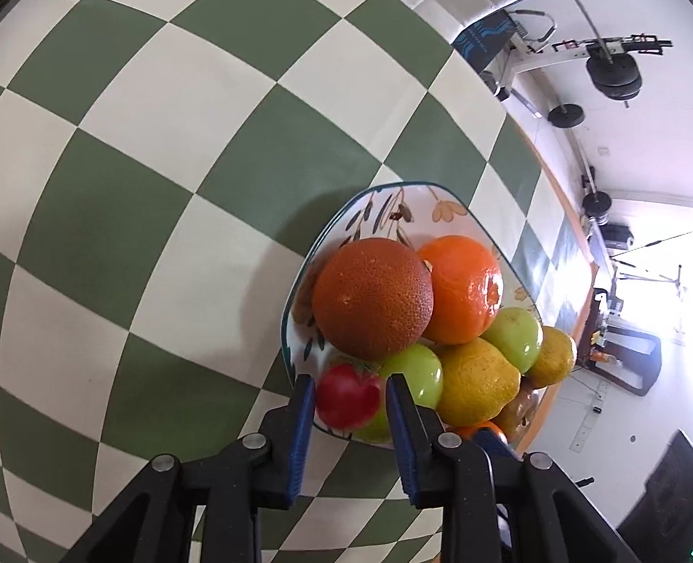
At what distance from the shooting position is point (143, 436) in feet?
0.42

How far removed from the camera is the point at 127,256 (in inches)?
4.67

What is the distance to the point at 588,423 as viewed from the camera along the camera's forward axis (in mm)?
1408

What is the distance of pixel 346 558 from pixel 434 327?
0.920 feet

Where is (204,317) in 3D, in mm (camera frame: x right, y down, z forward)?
(-71, 17, 141)

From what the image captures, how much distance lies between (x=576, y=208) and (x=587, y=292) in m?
2.21

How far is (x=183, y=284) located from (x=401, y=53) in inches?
8.00

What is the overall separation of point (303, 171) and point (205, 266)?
0.07m

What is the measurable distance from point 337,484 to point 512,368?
155mm

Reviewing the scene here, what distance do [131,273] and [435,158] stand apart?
0.649 ft

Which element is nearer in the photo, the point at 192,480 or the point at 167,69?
the point at 192,480

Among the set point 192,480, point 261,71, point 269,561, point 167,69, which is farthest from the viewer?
point 269,561

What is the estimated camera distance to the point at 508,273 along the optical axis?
8.44 inches

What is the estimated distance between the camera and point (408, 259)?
0.12 meters

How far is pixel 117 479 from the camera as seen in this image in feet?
0.39

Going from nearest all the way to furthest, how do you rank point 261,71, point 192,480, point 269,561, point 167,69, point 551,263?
1. point 192,480
2. point 167,69
3. point 261,71
4. point 269,561
5. point 551,263

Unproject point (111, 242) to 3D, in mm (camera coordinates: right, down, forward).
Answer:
(-112, -21, 113)

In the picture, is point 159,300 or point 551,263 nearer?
point 159,300

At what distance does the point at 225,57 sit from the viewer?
0.12 metres

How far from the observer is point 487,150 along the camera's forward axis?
0.727 feet

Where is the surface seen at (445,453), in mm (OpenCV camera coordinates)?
(26, 44, 67)

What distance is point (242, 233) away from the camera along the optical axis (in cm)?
14.5

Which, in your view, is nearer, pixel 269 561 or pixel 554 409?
pixel 269 561
